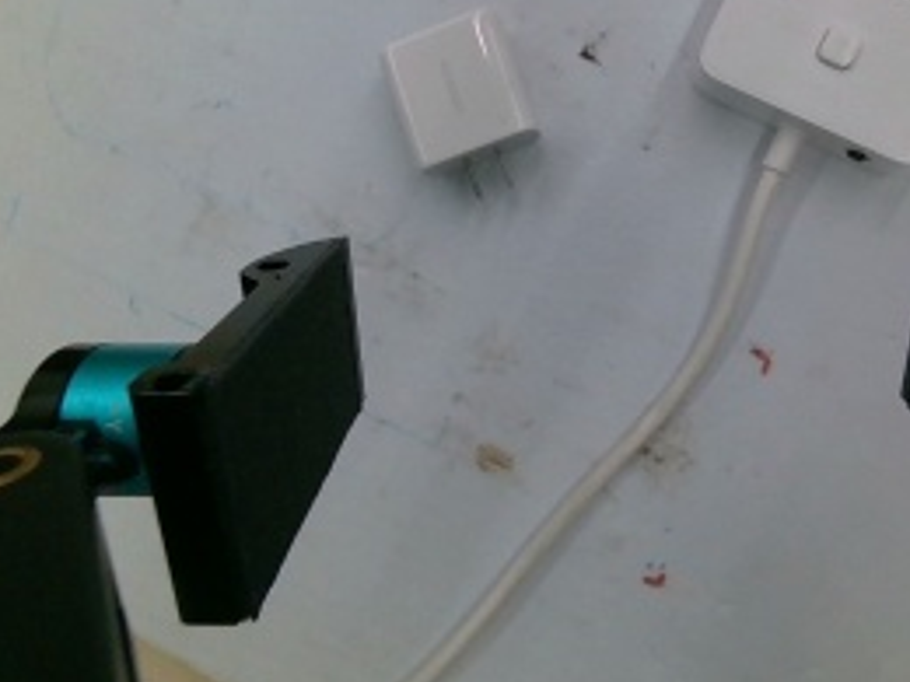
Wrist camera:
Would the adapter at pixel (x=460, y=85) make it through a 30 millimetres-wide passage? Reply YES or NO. NO
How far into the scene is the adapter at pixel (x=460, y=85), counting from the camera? 27.6 centimetres
